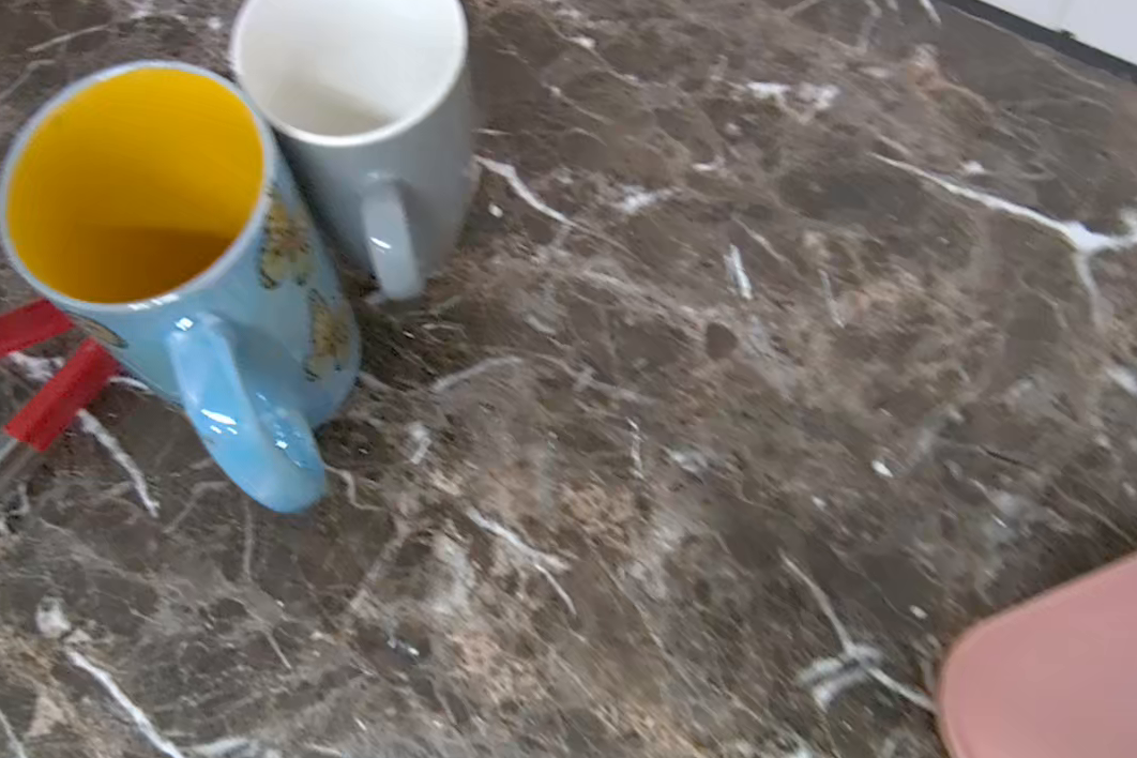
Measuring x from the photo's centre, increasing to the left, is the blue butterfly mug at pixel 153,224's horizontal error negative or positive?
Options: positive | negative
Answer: positive
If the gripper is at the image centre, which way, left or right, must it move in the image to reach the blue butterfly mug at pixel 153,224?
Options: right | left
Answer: left
